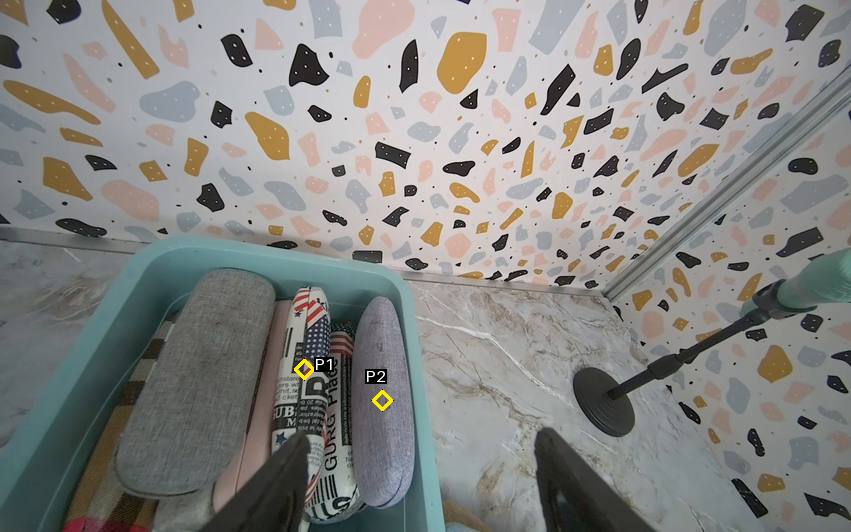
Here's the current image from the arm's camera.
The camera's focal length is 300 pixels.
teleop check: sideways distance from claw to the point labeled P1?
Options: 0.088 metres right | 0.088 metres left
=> 0.088 metres left
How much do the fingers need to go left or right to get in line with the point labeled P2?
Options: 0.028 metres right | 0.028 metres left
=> 0.028 metres left
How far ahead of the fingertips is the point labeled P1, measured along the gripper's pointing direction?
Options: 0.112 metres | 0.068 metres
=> 0.112 metres
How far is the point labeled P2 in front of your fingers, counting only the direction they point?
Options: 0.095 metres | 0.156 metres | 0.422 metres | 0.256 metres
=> 0.095 metres
